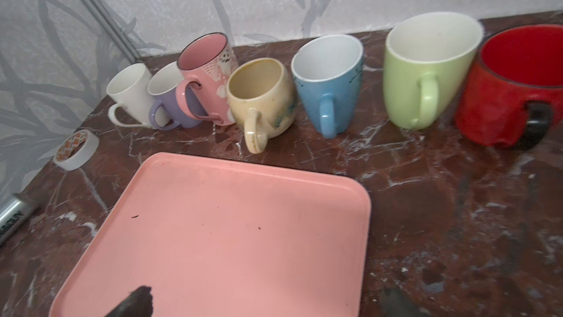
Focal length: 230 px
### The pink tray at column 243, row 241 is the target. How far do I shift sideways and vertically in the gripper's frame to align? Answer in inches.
Left by 0.9 in, down by 4.8 in

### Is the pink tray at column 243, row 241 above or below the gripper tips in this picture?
Above

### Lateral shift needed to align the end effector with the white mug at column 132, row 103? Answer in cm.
Left by 23.0 cm

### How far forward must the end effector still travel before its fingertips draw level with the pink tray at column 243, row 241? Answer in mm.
Approx. 157 mm

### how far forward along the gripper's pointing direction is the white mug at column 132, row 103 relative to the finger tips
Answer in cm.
Approx. 35.6 cm

